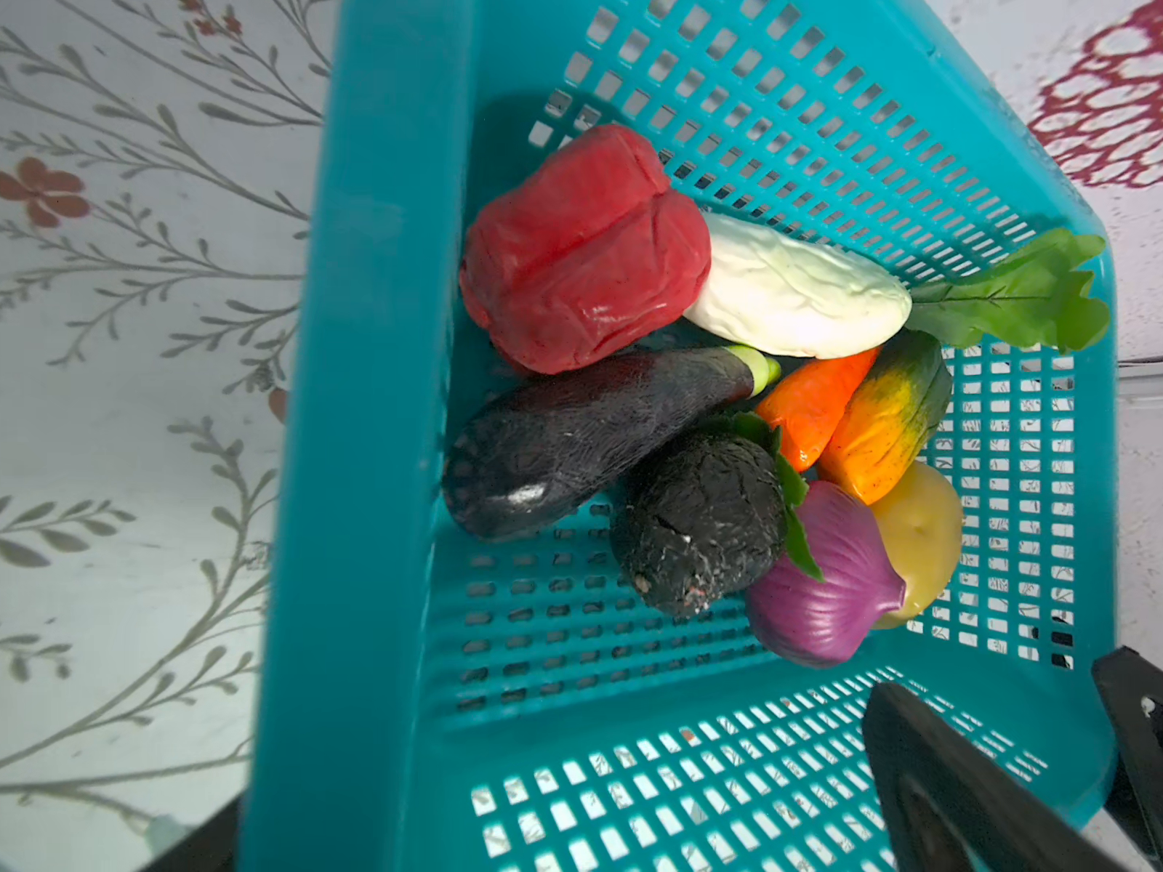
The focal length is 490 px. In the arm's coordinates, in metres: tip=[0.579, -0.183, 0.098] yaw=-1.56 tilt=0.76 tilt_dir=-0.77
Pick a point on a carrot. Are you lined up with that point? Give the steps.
Carrot: at (803, 407)
Going straight down, the gripper lands at: (483, 600)
Error right in the picture ≈ 0.134 m
Error up in the picture ≈ 0.067 m
Picture right, in the arm's axes = (cos(yaw), sin(yaw)) = (cos(-1.56), sin(-1.56)) = (0.011, -1.000)
Picture up, in the arm's axes = (-sin(yaw), cos(yaw)) = (1.000, 0.011)
Move = error right * picture right + error up * picture up = 0.134 * (0.011, -1.000) + 0.067 * (1.000, 0.011) = (0.068, -0.133) m
Target = tip + move = (0.579, -0.183) + (0.068, -0.133) = (0.647, -0.316) m
Distance to move = sqrt(0.068^2 + (-0.133)^2) = 0.149 m
Lined up (within 0.02 m)? 0.149 >= 0.02, so no
